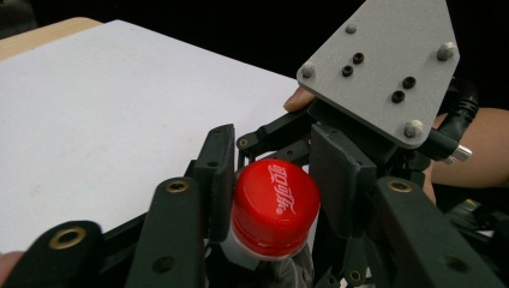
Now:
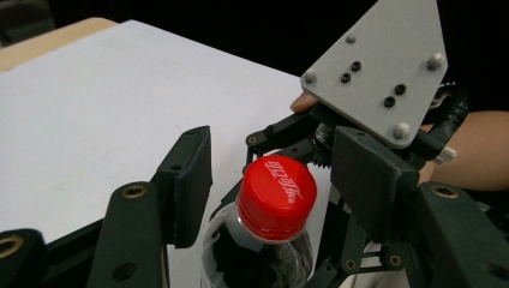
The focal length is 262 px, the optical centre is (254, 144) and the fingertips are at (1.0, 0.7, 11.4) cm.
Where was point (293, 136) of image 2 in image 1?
[287, 137]
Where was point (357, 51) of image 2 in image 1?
[358, 41]
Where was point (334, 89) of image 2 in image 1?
[335, 84]
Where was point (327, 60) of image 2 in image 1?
[325, 52]
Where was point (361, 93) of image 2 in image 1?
[366, 87]
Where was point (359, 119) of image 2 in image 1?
[364, 116]
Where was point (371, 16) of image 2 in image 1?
[372, 3]
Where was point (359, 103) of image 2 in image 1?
[363, 99]
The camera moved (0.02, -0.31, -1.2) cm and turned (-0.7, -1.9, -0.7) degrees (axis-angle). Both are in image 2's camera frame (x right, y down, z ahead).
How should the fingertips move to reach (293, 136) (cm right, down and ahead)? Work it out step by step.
In image 1: (287, 137)
Lens distortion: small
Without the rotation = (287, 137) rotated by (0.7, 1.9, 0.7) degrees = (296, 134)
Disparity in x = 296 - 293 = 3 px, too small to triangulate
Depth ~ 20.9 cm
Right of the camera = (x - centre x) * depth / focal length = (293 - 254) * 20.9 / 262 = 3.1 cm
Down from the camera = (y - centre y) * depth / focal length = (136 - 144) * 20.9 / 262 = -0.6 cm
Offset = (right, down, depth) - fingertips = (3.1, -0.6, 20.9) - (1.0, 0.7, 11.4) = (2.1, -1.3, 9.5) cm
Would closing now pinch that exact spot? no
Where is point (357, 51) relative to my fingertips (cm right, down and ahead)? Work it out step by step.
In image 1: (358, 41)
Lens distortion: small
Without the rotation = (358, 41) rotated by (0.7, 1.9, 0.7) degrees = (370, 37)
Disparity in y = 37 - 51 = -14 px
Pixels from centre = 37 - 144 = -107 px
Depth = (focal length * move down - pixels from centre * move ahead) / disparity = (262 * (-0.31) - (-107) * (-1.2)) / (-14) = (-81.22 - 128.4) / (-14) = -209.62 / (-14) = 15.0 cm
Right of the camera = (x - centre x) * depth / focal length = (357 - 254) * 15.0 / 262 = 5.9 cm
Down from the camera = (y - centre y) * depth / focal length = (51 - 144) * 15.0 / 262 = -5.3 cm
Offset = (right, down, depth) - fingertips = (5.9, -5.3, 15.0) - (1.0, 0.7, 11.4) = (4.9, -6.0, 3.6) cm
Would closing now pinch that exact spot? no
